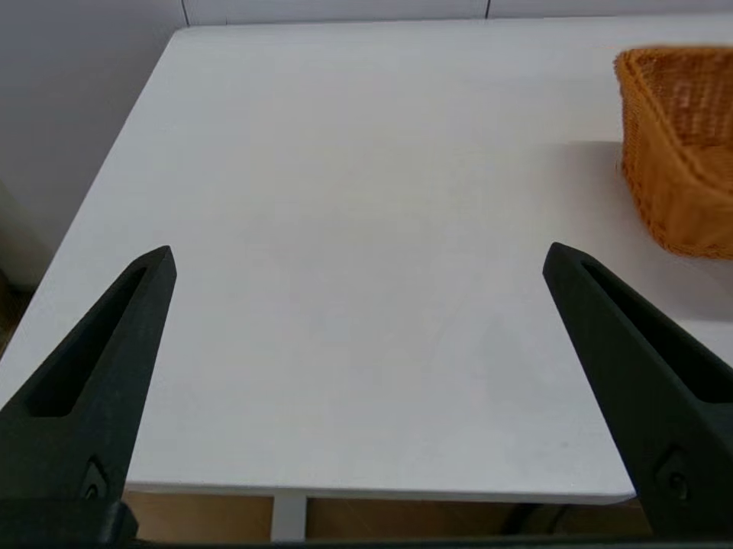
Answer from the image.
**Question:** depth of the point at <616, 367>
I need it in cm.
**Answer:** about 9.7 centimeters

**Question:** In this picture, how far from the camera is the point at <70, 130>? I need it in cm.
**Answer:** about 74.7 centimeters

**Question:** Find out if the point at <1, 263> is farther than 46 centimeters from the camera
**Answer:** yes

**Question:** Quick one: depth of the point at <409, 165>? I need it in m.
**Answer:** about 0.461 meters

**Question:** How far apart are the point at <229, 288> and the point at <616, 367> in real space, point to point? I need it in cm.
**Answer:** about 30.6 centimeters

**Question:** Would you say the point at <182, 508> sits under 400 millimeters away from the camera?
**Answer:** no

